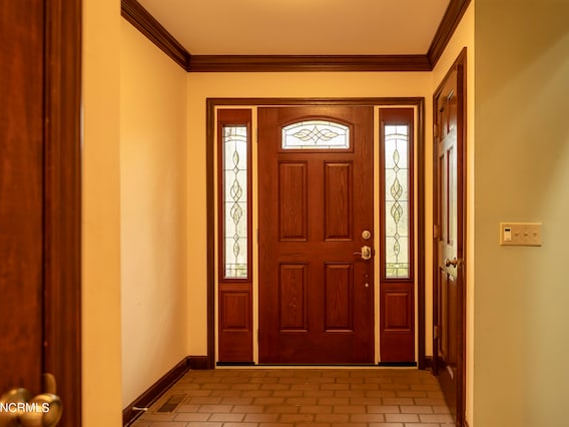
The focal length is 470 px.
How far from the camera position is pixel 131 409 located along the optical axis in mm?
2923

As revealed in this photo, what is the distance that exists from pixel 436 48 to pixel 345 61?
0.74 m

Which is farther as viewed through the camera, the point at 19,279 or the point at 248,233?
the point at 248,233

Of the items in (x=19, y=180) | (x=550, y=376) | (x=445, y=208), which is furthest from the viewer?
(x=445, y=208)

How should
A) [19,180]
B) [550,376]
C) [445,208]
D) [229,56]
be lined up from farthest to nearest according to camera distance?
[229,56] > [445,208] > [550,376] > [19,180]

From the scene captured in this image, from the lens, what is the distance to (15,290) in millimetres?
753

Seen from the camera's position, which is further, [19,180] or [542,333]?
[542,333]

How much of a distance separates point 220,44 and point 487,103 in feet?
6.96

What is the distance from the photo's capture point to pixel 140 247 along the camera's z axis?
3.06m

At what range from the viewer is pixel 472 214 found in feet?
8.07

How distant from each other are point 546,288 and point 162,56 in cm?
289

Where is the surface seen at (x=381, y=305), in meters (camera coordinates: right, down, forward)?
(0.81, 0.77, 3.94)

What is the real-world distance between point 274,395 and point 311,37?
2642 millimetres

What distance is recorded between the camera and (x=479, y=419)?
242 centimetres

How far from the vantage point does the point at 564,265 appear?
238 cm

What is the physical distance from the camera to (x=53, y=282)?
83 centimetres

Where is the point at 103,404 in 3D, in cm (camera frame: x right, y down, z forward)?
(-38, 40, 98)

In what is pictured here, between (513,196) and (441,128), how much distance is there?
45.6 inches

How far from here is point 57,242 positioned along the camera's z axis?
835 millimetres

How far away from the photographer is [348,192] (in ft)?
12.9

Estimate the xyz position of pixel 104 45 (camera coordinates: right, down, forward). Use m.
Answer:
(-0.38, -0.36, 0.99)

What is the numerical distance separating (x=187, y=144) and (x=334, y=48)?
1.44 m

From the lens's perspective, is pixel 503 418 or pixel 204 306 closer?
pixel 503 418
